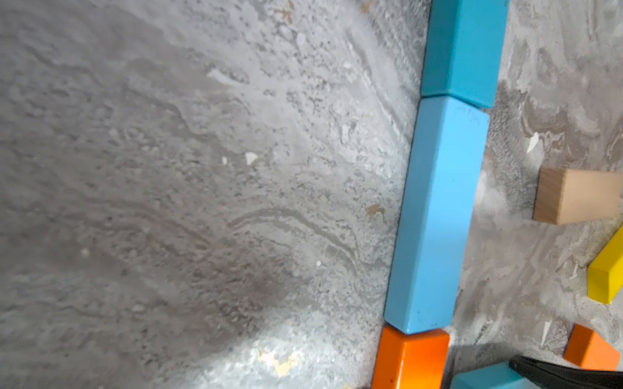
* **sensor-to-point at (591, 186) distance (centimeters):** 18
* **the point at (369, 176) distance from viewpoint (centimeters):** 12
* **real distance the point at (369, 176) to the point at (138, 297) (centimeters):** 8
